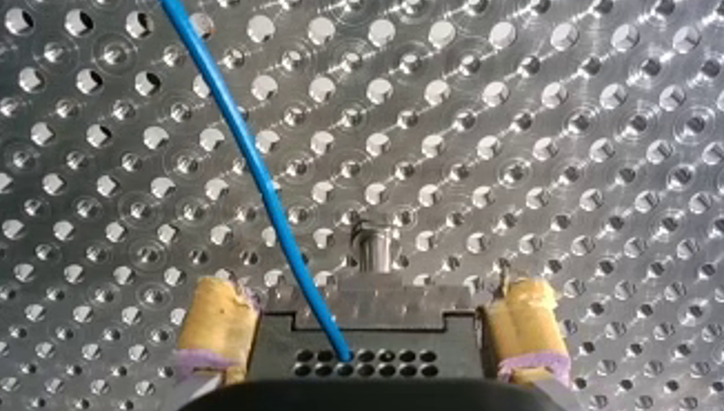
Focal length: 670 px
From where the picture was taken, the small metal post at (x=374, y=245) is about 0.25 m away.
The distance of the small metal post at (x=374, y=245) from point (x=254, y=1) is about 0.10 m.
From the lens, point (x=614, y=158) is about 0.24 m away.
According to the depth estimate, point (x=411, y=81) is 0.23 m from the camera.
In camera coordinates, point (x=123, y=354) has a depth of 0.29 m.
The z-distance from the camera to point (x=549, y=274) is 0.26 m.
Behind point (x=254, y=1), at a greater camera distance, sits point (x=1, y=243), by 0.05 m.
